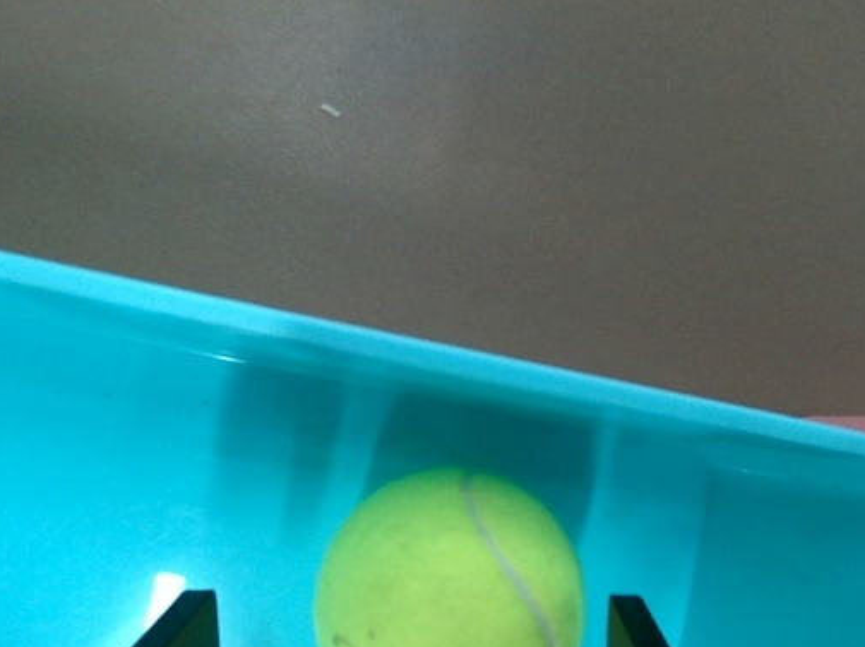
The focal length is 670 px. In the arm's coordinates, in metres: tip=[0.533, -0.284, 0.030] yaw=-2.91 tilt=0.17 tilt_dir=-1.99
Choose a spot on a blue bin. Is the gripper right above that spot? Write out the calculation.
Blue bin: pixel (122, 435)
Going straight down, the gripper lands at: (419, 610)
Gap right in the picture ≈ -0.082 m
Gap up in the picture ≈ 0.043 m
Picture right, in the arm's axes = (cos(yaw), sin(yaw)) = (cos(-2.91), sin(-2.91)) = (-0.973, -0.230)
Picture up, in the arm's axes = (-sin(yaw), cos(yaw)) = (0.230, -0.973)
Move = gap right · picture right + gap up · picture up = -0.082 · (-0.973, -0.230) + 0.043 · (0.230, -0.973) = (0.090, -0.023) m
Goal = tip + move = (0.533, -0.284) + (0.090, -0.023) = (0.623, -0.307) m
Length of the move = √(0.090² + (-0.023)²) = 0.093 m
Lined up (within 0.02 m)? 0.093 ≥ 0.02, so no
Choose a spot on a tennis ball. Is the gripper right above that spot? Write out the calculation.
Tennis ball: pixel (449, 598)
Going straight down, the gripper lands at: (419, 610)
Gap right in the picture ≈ 0.005 m
Gap up in the picture ≈ 0.010 m
Picture right, in the arm's axes = (cos(yaw), sin(yaw)) = (cos(-2.91), sin(-2.91)) = (-0.973, -0.230)
Picture up, in the arm's axes = (-sin(yaw), cos(yaw)) = (0.230, -0.973)
Move = gap right · picture right + gap up · picture up = 0.005 · (-0.973, -0.230) + 0.010 · (0.230, -0.973) = (-0.003, -0.011) m
Goal = tip + move = (0.533, -0.284) + (-0.003, -0.011) = (0.530, -0.295) m
Length of the move = √((-0.003)² + (-0.011)²) = 0.011 m
Lined up (within 0.02 m)? 0.011 < 0.02, so yes
